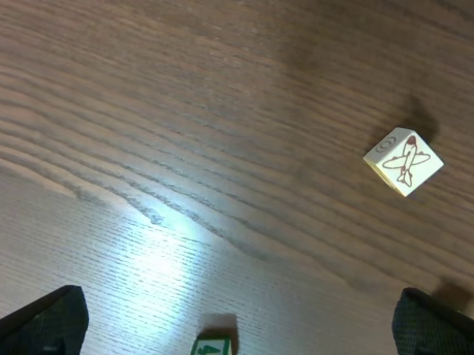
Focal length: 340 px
<question>What is the distance between the camera and the block at (403, 159)? Reply in plain English.</question>
<answer>I'd say 20.5cm.</answer>
<question>will need to grip the block at (403, 159), how wide is it
Reply in plain English.</question>
<answer>About 3.2cm across.</answer>
